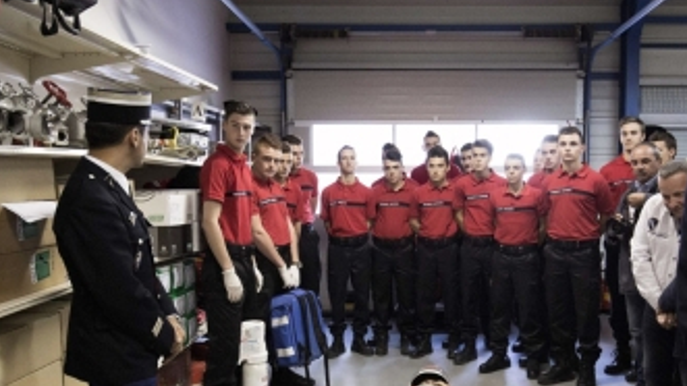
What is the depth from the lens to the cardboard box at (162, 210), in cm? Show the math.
Edges: (134, 198), (198, 198)
Actual size across the line of sight ~ 37.8 cm
Size in the image = 198 - 134 = 64 px
Focal length ~ 650 px
Distance = focal length * actual size / size in the image = 650 * 37.8 / 64 = 383.9 cm
